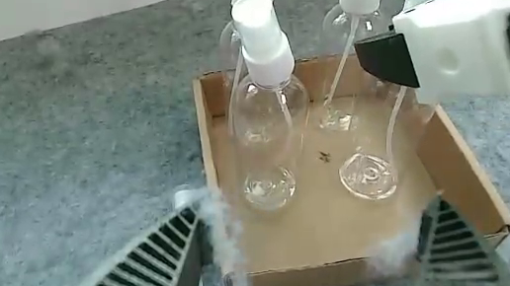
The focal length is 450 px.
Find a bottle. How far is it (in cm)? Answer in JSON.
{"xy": [271, 102], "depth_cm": 22.7}
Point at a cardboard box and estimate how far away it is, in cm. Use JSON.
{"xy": [314, 246], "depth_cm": 26.8}
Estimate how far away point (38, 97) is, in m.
0.373
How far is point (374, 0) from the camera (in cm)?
25.0
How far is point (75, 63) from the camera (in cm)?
40.1
